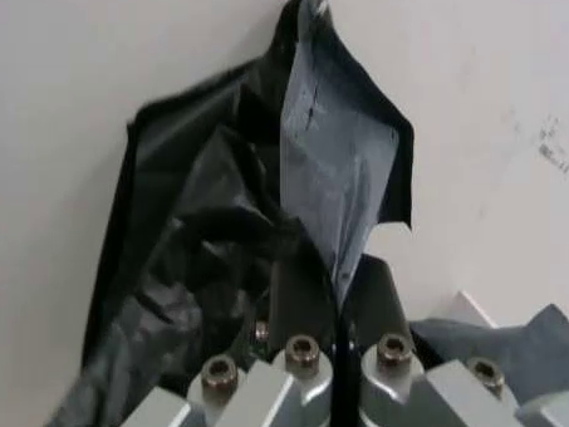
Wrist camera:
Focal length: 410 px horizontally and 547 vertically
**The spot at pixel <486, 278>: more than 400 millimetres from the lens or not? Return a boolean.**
True

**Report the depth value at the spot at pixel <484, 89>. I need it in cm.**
62.4 centimetres

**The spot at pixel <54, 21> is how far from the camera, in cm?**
38.1 centimetres

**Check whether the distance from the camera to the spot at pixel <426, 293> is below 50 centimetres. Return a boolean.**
False

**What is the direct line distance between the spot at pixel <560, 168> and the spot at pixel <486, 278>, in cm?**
20.4 centimetres

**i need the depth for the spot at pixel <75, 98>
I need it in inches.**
16.1 inches

